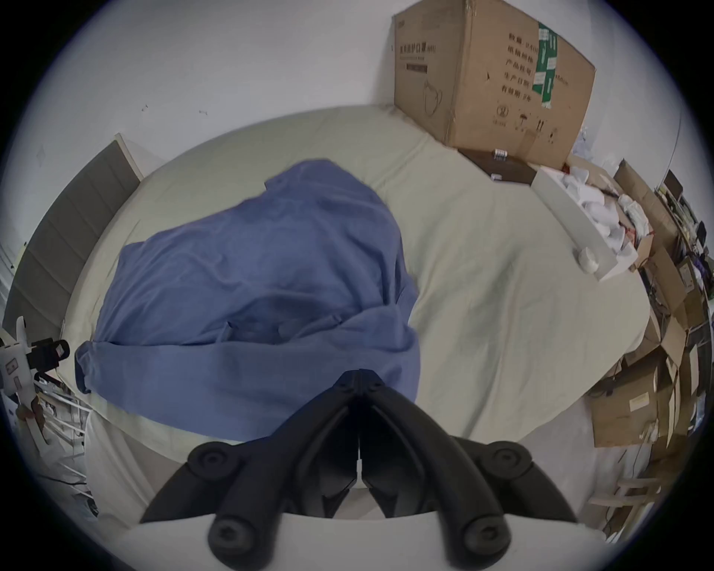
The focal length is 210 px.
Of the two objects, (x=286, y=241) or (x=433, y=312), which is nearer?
(x=433, y=312)

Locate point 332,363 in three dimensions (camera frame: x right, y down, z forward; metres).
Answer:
(-0.021, 0.068, 0.177)

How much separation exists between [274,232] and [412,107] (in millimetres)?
727

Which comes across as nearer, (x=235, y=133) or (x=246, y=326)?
(x=246, y=326)

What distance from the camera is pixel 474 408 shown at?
0.157 m

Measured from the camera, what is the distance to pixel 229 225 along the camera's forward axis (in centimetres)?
29.6

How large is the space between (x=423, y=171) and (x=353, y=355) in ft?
1.194

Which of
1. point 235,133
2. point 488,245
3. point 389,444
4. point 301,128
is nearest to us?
point 389,444

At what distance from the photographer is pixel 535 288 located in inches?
8.59

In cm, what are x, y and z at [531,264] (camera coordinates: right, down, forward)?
(25.5, -3.1, 23.9)

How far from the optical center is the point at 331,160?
0.396m

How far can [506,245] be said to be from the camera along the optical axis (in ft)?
0.847

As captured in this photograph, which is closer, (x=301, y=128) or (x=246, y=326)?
(x=246, y=326)

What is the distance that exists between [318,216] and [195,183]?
0.469 metres

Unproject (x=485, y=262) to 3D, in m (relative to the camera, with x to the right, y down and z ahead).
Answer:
(0.169, -0.031, 0.243)

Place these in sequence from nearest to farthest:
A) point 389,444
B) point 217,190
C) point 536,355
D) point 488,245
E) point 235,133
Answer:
point 389,444 < point 536,355 < point 488,245 < point 217,190 < point 235,133

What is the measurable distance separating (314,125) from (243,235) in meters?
0.552

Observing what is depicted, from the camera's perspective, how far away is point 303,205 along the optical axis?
0.297 meters

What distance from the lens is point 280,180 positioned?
34.2 cm

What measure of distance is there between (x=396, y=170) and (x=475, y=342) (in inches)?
13.09

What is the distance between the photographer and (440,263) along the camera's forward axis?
9.61 inches

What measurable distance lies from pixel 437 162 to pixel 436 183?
0.099 meters

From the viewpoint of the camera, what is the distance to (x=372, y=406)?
7.5 centimetres
